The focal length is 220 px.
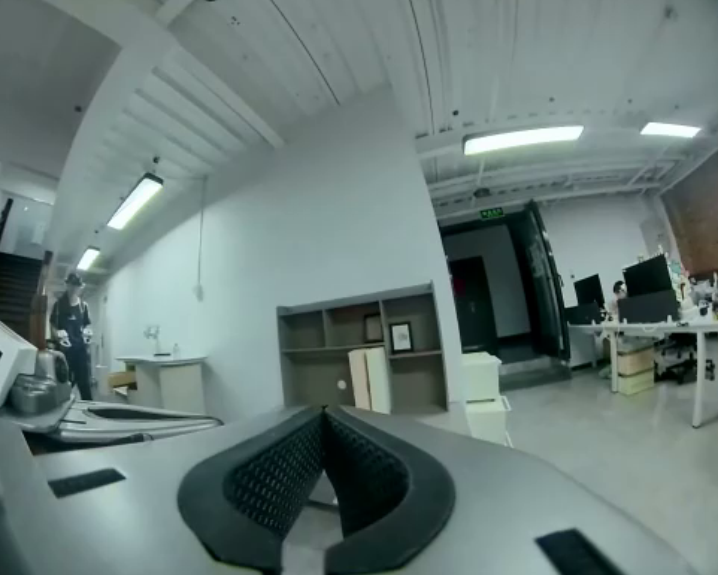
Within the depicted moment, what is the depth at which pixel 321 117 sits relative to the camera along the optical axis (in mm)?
1532

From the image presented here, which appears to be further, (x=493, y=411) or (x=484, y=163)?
(x=484, y=163)

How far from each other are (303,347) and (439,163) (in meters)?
2.387

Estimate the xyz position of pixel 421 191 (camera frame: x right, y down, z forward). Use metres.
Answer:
(0.363, -0.542, 1.225)

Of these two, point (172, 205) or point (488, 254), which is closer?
point (172, 205)

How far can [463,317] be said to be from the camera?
146.13 inches

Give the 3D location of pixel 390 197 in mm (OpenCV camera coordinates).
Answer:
(189, -521, 1271)

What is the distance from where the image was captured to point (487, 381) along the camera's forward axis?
1333 mm

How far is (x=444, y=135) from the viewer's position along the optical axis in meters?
1.940

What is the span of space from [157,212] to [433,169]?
3462 mm

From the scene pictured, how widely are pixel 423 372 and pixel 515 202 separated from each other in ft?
10.581

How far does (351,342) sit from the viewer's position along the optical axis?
1228 mm

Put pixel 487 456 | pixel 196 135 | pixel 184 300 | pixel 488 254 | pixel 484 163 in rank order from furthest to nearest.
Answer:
pixel 488 254, pixel 484 163, pixel 184 300, pixel 196 135, pixel 487 456

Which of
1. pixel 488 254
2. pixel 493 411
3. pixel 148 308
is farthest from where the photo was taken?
pixel 488 254

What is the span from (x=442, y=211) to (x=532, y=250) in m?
1.583

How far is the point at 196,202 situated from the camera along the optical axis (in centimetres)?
187.1

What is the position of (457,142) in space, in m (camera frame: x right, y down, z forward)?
(0.971, -1.380, 1.899)

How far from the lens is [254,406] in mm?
1348

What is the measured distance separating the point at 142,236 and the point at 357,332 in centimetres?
320.1

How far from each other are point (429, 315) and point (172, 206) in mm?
2880

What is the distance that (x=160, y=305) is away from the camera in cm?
184.4

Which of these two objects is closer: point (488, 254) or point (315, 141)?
point (315, 141)

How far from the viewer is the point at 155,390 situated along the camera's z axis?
3.819 feet
